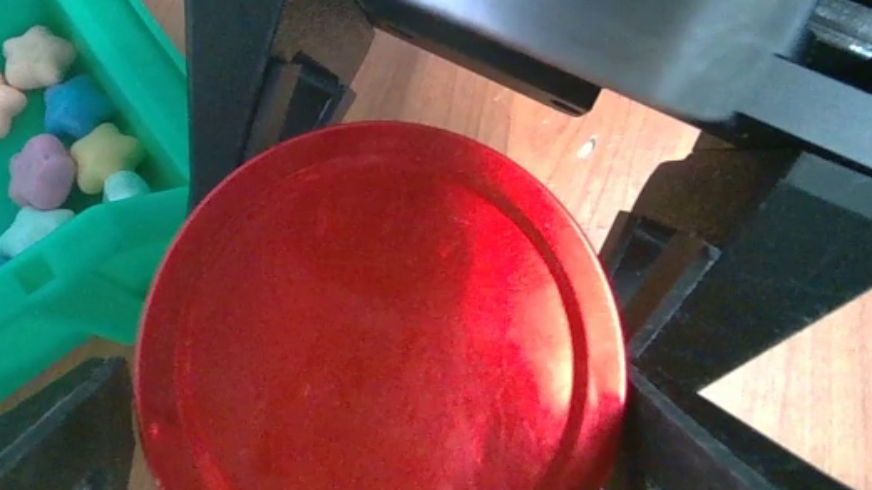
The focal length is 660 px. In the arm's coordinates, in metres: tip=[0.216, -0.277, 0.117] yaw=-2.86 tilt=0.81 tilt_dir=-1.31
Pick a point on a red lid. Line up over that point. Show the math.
Red lid: pixel (379, 353)
Spot straight below the gripper: (365, 399)
Offset right in the picture ≈ 0.001 m
Offset up in the picture ≈ 0.005 m
Picture right, in the arm's axes = (cos(yaw), sin(yaw)) = (cos(-2.86), sin(-2.86)) = (-0.961, -0.278)
Picture up, in the arm's axes = (-sin(yaw), cos(yaw)) = (0.278, -0.961)
Move = offset right × picture right + offset up × picture up = 0.001 × (-0.961, -0.278) + 0.005 × (0.278, -0.961) = (0.000, -0.005) m
Goal = tip + move = (0.216, -0.277) + (0.000, -0.005) = (0.216, -0.282) m
Distance to move = √(0.000² + (-0.005)²) = 0.005 m
Already lined up (within 0.02 m)? 0.005 < 0.02, so yes
